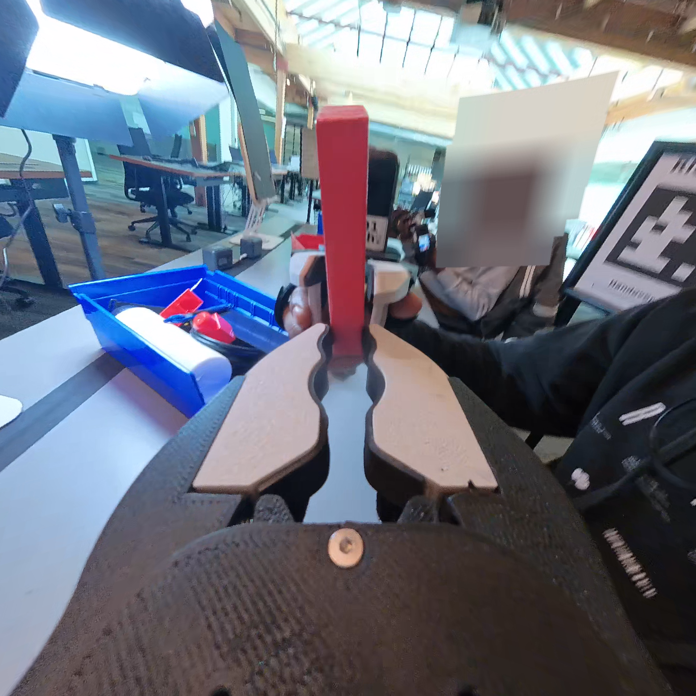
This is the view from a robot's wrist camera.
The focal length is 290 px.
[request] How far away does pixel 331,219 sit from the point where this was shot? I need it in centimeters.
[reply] 9.4 centimeters
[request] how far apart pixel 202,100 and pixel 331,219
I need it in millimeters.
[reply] 520 millimeters
